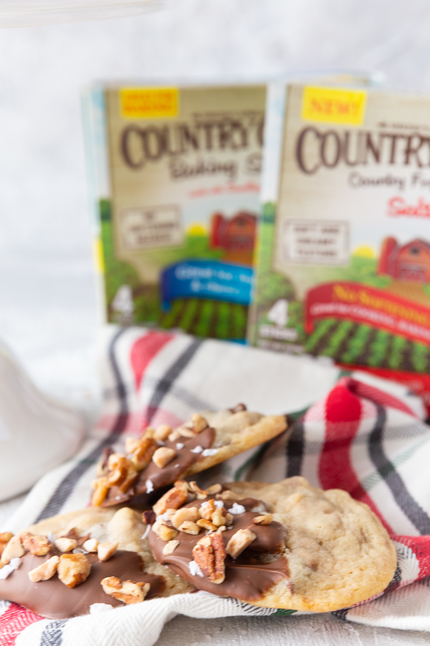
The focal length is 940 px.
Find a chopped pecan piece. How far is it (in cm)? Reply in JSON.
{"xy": [211, 557], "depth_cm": 30.0}
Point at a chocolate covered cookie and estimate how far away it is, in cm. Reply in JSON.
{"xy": [274, 544], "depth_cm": 30.8}
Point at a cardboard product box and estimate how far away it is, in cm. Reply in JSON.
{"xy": [176, 202], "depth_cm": 49.2}
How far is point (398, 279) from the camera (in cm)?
43.8
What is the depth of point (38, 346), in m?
0.523
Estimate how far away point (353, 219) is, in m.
0.434
